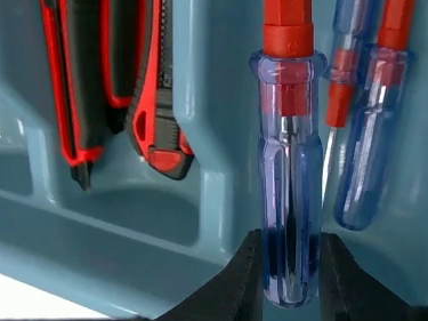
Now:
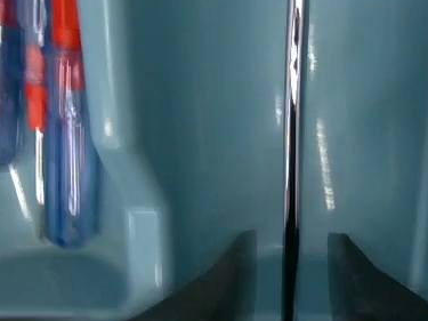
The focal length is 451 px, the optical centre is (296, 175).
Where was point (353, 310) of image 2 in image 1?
on the gripper
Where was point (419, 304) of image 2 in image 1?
on the gripper
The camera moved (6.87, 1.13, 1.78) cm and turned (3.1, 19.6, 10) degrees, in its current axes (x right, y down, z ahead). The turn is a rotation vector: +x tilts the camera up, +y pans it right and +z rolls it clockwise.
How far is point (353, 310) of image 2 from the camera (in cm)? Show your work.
In image 1: it moves with the camera, so can't triangulate
Estimated depth ≈ 8.8 cm
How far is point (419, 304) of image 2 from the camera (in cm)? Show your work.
In image 1: it moves with the camera, so can't triangulate
Estimated depth ≈ 8.7 cm
